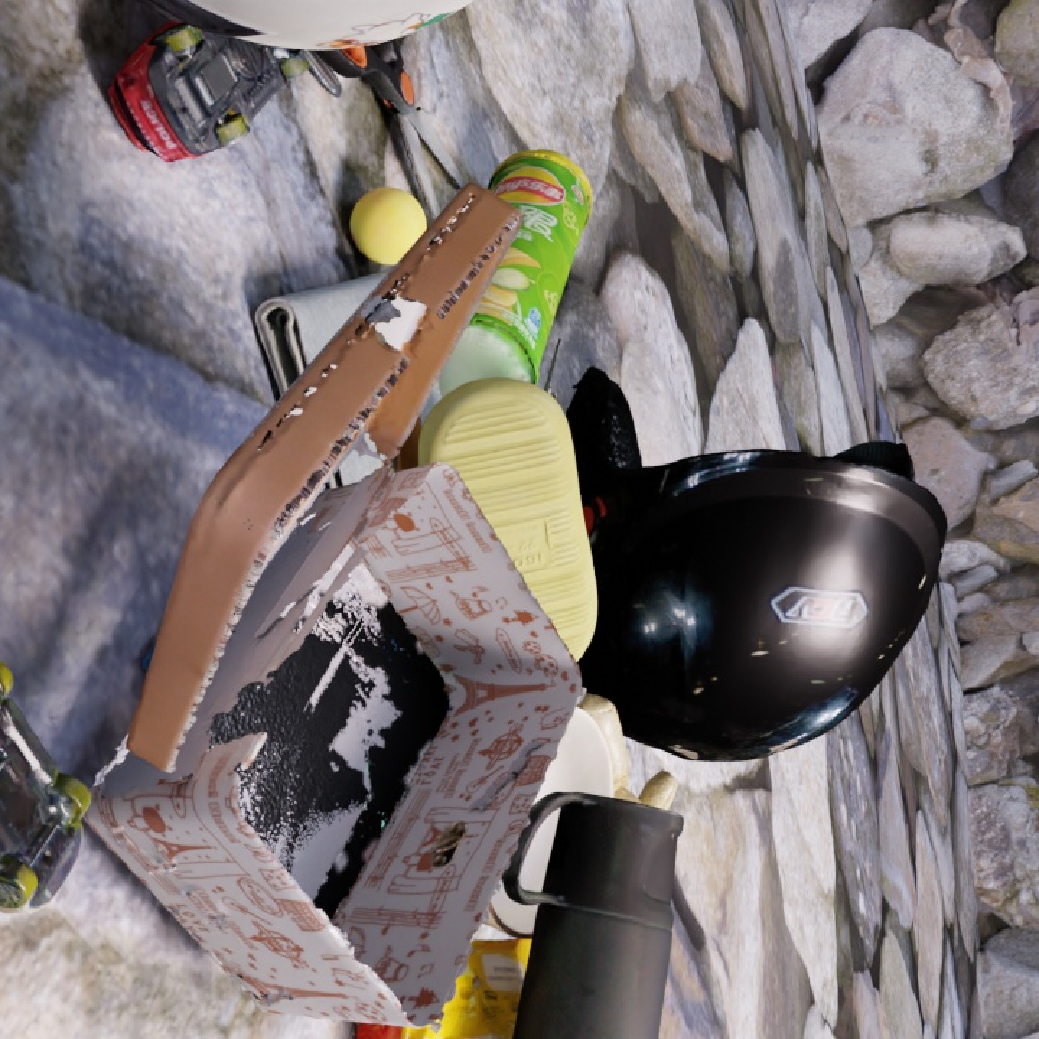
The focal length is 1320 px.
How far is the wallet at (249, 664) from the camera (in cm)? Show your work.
Edge pixels: (332, 511), (121, 793)
Real size across the view ~ 14.9 cm
Size in pixels = sqrt((332 - 121)**2 + (793 - 511)**2) = 352 px
Distance = focal length * real size / size in pixels = 1320 * 14.9 / 352 = 55.9 cm
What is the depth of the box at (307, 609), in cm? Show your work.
Edge pixels: (515, 212), (199, 946)
Real size across the view ~ 27.6 cm
Size in pixels = sqrt((515 - 199)**2 + (946 - 212)**2) = 799 px
Distance = focal length * real size / size in pixels = 1320 * 27.6 / 799 = 45.6 cm
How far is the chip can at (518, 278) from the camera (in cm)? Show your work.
Edge pixels: (551, 150), (493, 377)
Real size across the view ~ 14.3 cm
Size in pixels = sqrt((551 - 493)**2 + (377 - 150)**2) = 234 px
Distance = focal length * real size / size in pixels = 1320 * 14.3 / 234 = 80.7 cm
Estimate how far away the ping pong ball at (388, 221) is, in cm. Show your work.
Edge pixels: (388, 187), (388, 266)
Real size across the view ~ 4.2 cm
Size in pixels = 266 - 187 = 79 px
Distance = focal length * real size / size in pixels = 1320 * 4.2 / 79 = 70.2 cm
